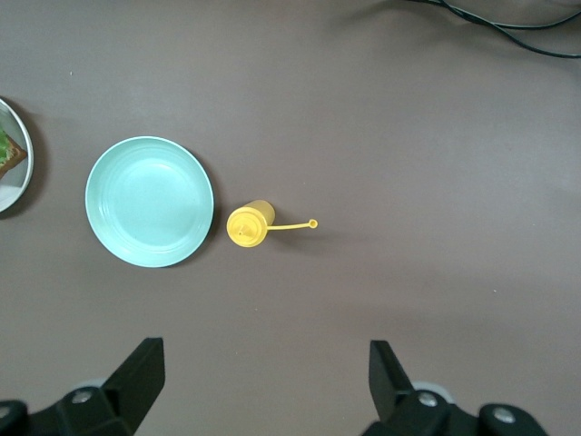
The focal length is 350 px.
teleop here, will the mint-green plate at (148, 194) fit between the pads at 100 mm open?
Nope.
